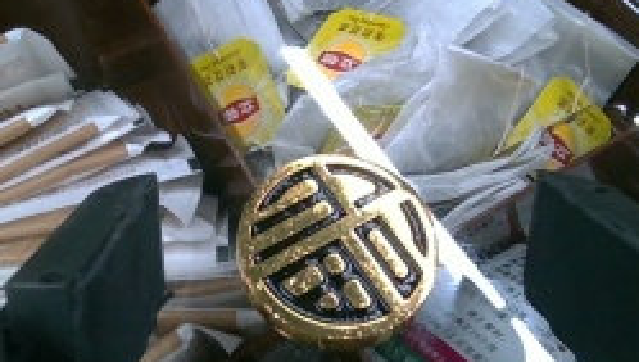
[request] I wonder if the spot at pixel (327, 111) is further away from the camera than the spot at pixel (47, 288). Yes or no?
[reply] Yes.
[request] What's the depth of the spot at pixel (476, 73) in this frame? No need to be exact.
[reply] 15cm.
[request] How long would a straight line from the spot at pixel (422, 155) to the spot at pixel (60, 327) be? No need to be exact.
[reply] 11cm.
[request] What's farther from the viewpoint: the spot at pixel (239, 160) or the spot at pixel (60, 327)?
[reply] The spot at pixel (239, 160).
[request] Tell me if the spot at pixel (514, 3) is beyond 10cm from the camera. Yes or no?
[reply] Yes.
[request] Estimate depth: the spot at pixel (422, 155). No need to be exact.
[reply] 15cm.
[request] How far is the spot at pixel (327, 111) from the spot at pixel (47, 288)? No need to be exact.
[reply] 9cm.
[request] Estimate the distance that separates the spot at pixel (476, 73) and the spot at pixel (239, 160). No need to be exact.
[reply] 7cm.
